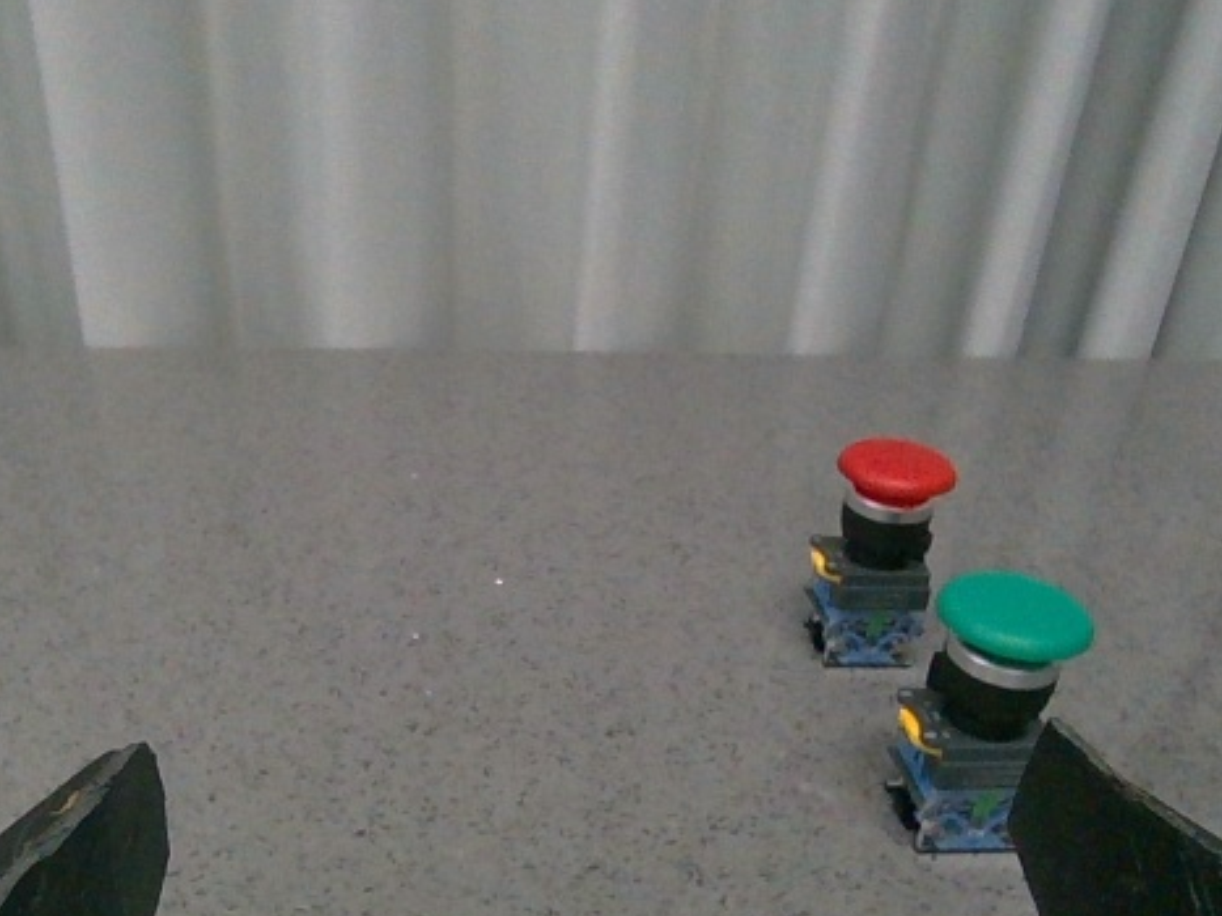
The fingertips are 15.2 centimeters off the table.
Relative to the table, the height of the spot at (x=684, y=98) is 15.3 centimeters.
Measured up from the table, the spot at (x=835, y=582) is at 3.3 centimeters.
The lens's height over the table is 22.1 centimeters.
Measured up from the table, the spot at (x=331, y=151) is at 12.4 centimeters.
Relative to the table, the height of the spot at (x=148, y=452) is 0.0 centimeters.
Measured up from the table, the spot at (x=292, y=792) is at 0.0 centimeters.
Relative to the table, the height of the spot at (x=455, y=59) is 17.2 centimeters.
